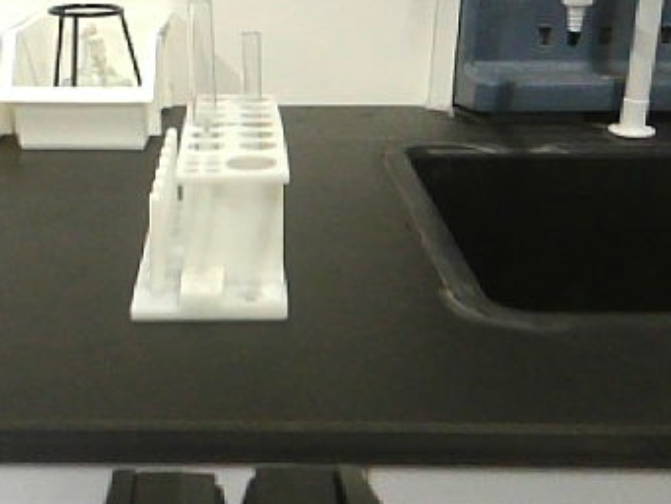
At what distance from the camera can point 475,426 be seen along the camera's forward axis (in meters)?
0.50

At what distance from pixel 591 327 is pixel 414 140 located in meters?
0.45

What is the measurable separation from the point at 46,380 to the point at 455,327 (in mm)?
248

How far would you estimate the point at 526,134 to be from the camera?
3.491 ft

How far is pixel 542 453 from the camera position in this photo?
50.4cm

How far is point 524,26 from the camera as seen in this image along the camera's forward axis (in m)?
1.16

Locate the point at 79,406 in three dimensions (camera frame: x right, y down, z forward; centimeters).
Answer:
(-13.3, 8.1, 49.7)

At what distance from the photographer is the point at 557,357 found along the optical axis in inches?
22.72

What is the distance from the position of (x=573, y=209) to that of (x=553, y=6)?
26.4cm

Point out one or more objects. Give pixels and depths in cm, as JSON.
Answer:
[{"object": "tubes", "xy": [201, 48], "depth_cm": 113.4}, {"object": "rack", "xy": [213, 213], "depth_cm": 60.0}]

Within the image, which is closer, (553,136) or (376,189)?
(376,189)

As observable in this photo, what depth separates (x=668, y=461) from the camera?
20.19 inches

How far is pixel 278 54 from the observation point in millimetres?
1176

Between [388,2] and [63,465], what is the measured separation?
81.5 cm

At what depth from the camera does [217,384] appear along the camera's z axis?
527 mm

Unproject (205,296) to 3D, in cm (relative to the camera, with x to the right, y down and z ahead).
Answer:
(-8.1, 2.8, 60.2)

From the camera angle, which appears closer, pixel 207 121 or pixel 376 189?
pixel 207 121
